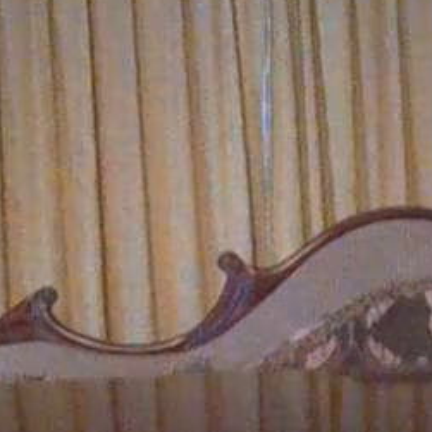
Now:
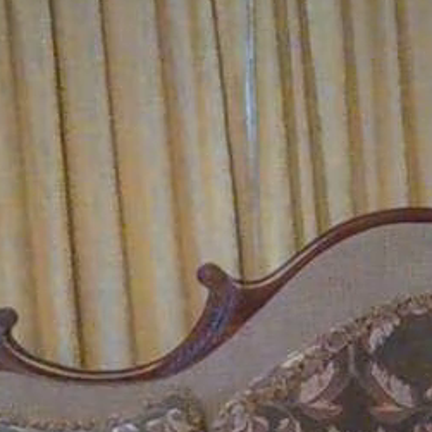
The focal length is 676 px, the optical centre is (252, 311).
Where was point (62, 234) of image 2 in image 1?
[94, 226]
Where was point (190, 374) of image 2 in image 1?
[209, 348]
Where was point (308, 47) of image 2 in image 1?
[319, 63]
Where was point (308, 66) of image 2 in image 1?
[319, 80]
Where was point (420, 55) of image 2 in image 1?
[420, 73]
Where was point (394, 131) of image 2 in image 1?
[395, 140]
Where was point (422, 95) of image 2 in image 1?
[421, 108]
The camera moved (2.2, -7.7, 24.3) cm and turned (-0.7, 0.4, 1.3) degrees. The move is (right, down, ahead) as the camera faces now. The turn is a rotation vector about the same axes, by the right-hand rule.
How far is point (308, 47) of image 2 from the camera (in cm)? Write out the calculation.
In image 1: (319, 63)
Lens distortion: small
With the camera's turn undone = (319, 63) rotated by (0.7, -0.4, -1.3) degrees = (309, 52)
Disparity in y = 52 - 47 = 5 px, too small to triangulate
Depth ~ 225.3 cm
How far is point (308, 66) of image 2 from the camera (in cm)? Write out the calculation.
In image 1: (319, 80)
Lens distortion: small
With the camera's turn undone = (319, 80) rotated by (0.7, -0.4, -1.3) degrees = (309, 69)
Disparity in y = 69 - 66 = 3 px, too small to triangulate
Depth ~ 225.7 cm
